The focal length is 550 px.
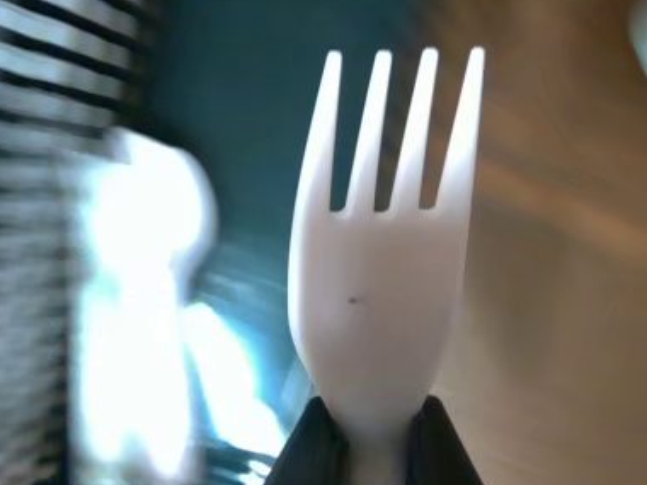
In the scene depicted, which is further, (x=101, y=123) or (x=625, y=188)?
(x=101, y=123)

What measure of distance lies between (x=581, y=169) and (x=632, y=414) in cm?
10.6

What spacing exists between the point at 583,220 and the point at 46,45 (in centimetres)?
21.1

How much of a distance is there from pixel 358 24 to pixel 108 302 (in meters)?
0.154

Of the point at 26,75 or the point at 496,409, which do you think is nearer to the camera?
the point at 26,75

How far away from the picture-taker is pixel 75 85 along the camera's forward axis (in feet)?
0.723

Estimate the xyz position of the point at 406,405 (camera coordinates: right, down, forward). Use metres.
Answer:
(0.013, 0.026, 0.086)

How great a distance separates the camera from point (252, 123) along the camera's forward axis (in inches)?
8.82

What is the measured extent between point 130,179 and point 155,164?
12 millimetres

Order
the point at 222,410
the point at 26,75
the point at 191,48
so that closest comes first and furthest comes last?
the point at 26,75 → the point at 191,48 → the point at 222,410

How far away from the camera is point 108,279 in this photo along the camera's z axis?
23.9cm

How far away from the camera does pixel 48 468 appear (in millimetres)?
263

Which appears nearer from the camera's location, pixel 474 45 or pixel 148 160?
pixel 474 45

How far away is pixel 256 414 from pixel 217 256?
0.071 metres

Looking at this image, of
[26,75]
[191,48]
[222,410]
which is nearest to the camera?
[26,75]

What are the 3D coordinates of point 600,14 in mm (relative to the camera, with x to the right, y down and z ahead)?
(105, -87, 200)

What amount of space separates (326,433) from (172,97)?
18.1 cm

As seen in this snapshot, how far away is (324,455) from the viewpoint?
76 mm

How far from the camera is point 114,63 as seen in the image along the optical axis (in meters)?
0.229

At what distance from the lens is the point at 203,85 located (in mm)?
225

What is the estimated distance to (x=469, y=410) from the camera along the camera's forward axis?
23.4 cm

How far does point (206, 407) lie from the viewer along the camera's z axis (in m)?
0.246

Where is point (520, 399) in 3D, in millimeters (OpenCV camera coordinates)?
(84, 67, 230)
